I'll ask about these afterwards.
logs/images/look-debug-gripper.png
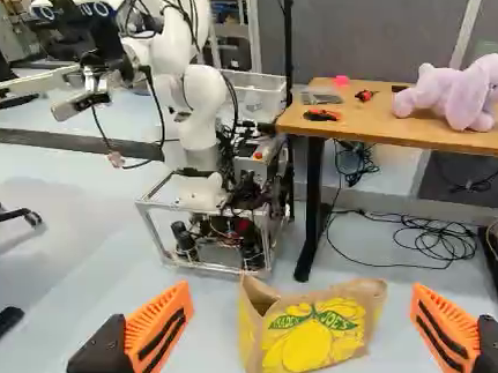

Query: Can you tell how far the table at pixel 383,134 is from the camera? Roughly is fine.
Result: 0.8 metres
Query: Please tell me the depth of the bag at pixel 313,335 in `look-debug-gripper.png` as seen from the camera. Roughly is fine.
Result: 0.8 metres
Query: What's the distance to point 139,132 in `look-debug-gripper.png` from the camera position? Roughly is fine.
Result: 2.9 metres
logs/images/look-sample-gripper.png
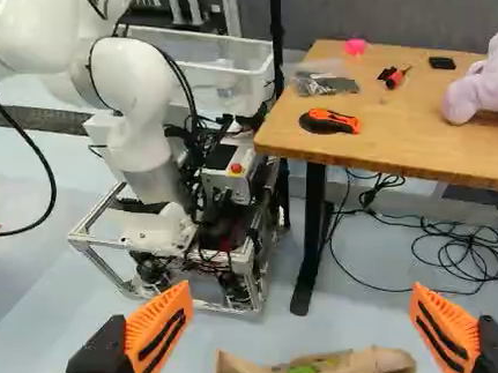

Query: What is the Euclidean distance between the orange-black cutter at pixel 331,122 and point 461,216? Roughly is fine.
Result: 1.0 metres
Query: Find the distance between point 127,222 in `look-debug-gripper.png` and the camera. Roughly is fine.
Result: 1.7 metres
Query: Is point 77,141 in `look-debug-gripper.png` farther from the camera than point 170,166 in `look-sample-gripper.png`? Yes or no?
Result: yes
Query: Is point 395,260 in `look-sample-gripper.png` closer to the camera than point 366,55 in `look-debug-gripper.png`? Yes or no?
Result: yes
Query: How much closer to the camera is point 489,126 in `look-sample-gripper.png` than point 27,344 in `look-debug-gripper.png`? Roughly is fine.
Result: 0.6 metres
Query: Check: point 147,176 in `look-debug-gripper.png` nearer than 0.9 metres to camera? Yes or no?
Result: no
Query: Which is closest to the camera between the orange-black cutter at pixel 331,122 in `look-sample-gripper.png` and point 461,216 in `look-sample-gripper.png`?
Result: the orange-black cutter at pixel 331,122 in `look-sample-gripper.png`
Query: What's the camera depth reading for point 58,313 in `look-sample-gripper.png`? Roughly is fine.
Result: 1.1 metres
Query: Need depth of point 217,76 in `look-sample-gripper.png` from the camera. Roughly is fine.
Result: 0.8 metres
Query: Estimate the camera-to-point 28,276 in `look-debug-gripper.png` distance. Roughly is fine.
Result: 1.4 metres
